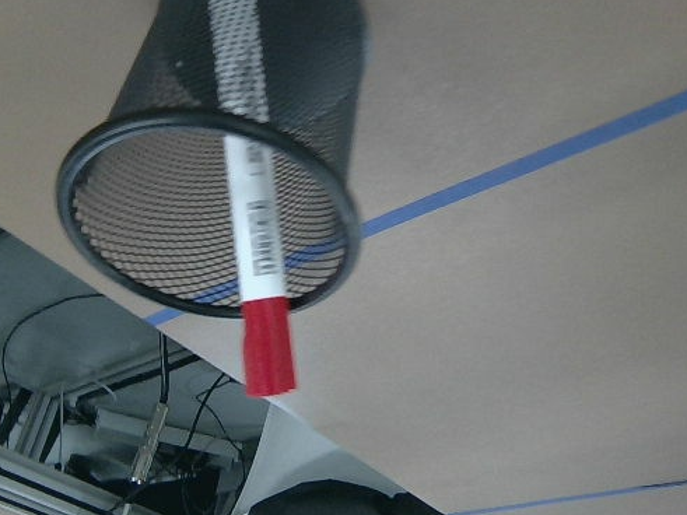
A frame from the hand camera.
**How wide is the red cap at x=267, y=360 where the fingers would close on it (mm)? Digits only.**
15

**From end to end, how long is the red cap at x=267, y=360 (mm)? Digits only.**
30

